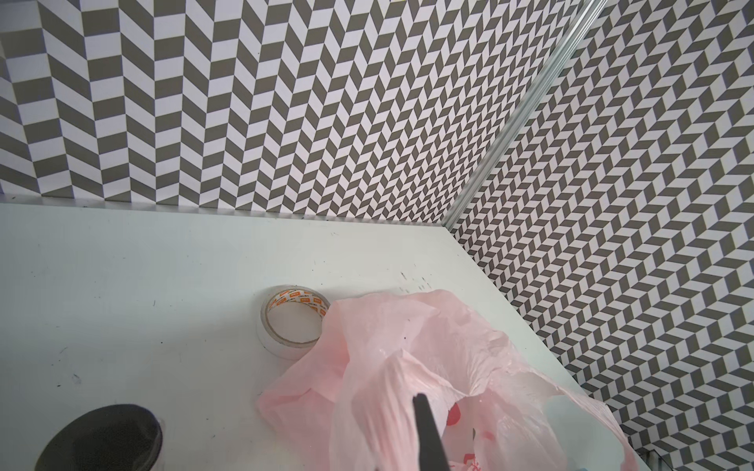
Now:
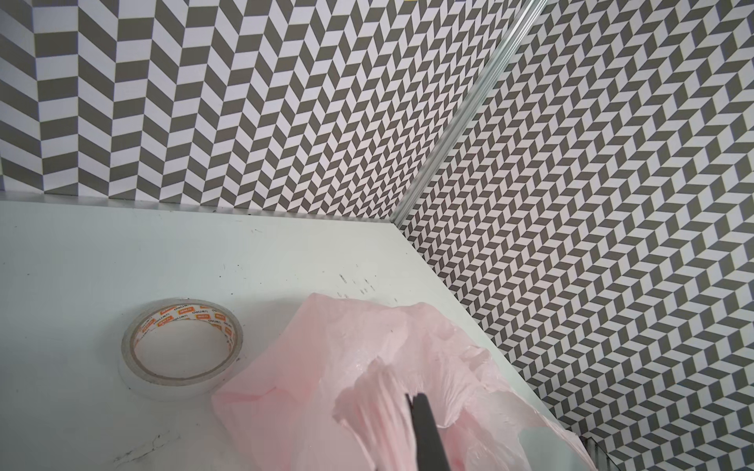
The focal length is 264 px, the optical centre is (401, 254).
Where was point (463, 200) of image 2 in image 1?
[514, 204]
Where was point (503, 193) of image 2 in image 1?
[556, 196]
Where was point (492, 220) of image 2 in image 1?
[545, 223]
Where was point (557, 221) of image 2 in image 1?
[616, 224]
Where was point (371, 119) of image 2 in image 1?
[428, 133]
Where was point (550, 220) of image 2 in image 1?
[608, 223]
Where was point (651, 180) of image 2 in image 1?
[726, 179]
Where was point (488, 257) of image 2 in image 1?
[540, 259]
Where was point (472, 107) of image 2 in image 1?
[524, 114]
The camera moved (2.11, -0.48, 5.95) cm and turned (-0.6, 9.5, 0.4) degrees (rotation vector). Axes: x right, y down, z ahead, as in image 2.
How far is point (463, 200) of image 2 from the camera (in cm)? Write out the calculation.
Match in image 1: (514, 204)
Lens distortion: small
Corrected for the turn = (514, 204) rotated by (0.6, -9.5, -0.4) degrees = (465, 203)
Disparity in y = 203 - 200 = 3 px, too small to triangulate
Estimated depth ≈ 71.1 cm
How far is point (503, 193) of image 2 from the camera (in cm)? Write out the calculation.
Match in image 1: (556, 196)
Lens distortion: small
Corrected for the turn = (556, 196) rotated by (0.6, -9.5, -0.4) degrees = (502, 197)
Disparity in y = 197 - 193 = 4 px, too small to triangulate
Estimated depth ≈ 65.5 cm
